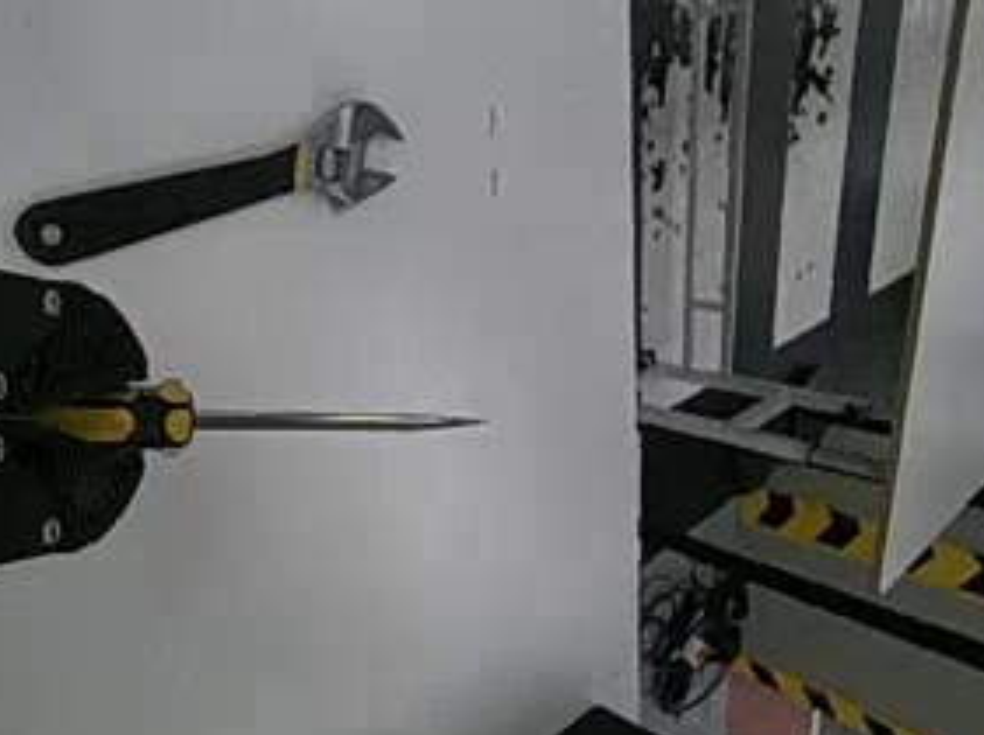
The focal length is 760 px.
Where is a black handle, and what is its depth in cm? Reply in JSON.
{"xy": [75, 229], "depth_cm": 30.5}
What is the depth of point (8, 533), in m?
0.154
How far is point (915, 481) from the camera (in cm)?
114.6
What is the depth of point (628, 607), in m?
0.667
